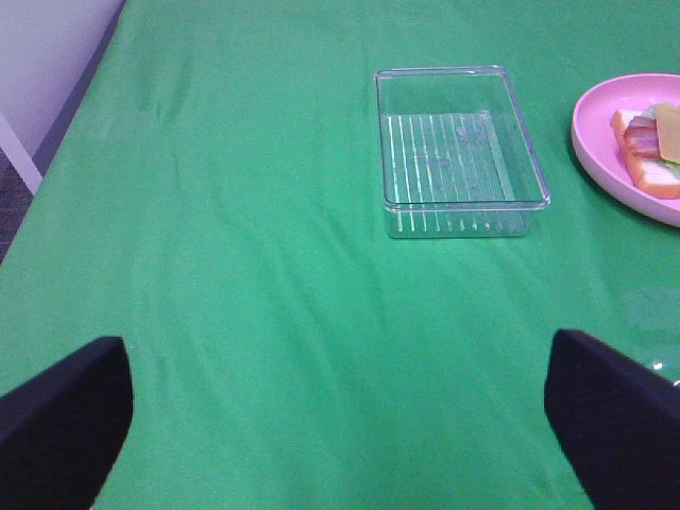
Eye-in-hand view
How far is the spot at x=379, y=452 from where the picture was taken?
13.6 inches
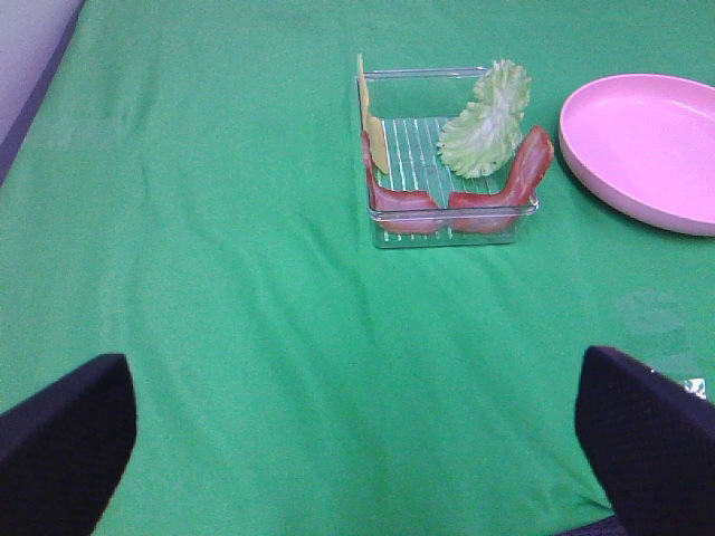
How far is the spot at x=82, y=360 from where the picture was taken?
15.5 inches
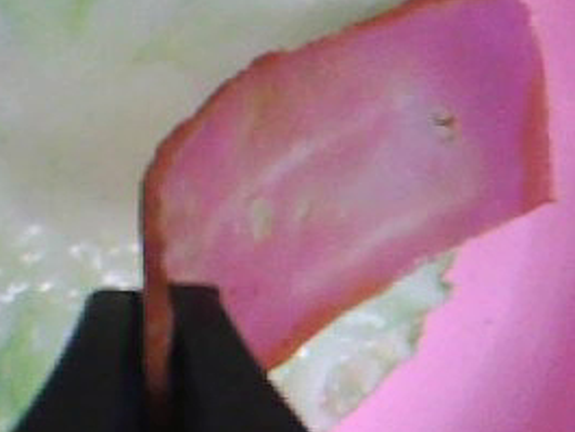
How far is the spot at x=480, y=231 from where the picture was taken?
7.7 inches
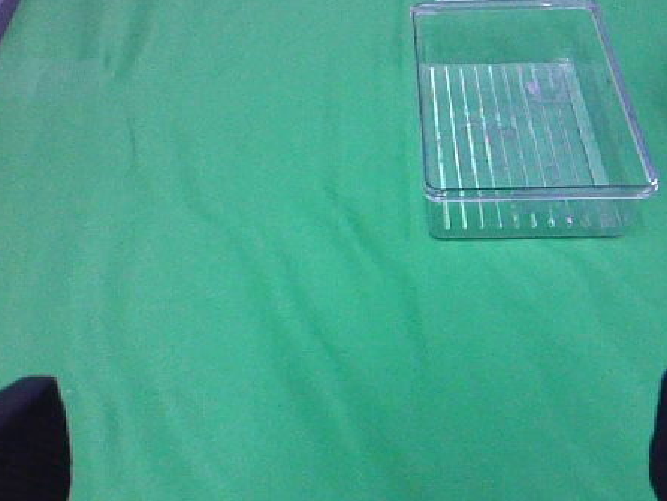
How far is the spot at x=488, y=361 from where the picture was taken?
15.9 inches
